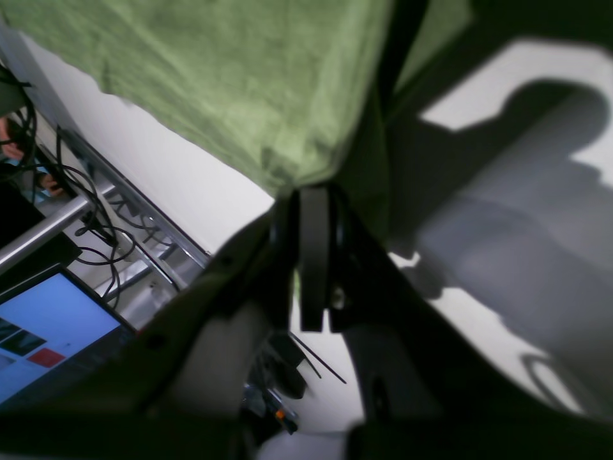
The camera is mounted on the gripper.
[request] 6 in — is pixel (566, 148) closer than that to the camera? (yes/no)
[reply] yes
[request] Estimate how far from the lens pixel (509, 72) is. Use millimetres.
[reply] 82 mm
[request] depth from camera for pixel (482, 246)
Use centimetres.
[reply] 12.8 cm
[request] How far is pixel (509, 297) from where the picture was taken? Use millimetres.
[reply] 138 mm
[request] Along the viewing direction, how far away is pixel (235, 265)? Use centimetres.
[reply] 8.4 cm
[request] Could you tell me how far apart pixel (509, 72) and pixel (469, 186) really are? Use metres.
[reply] 0.039 m
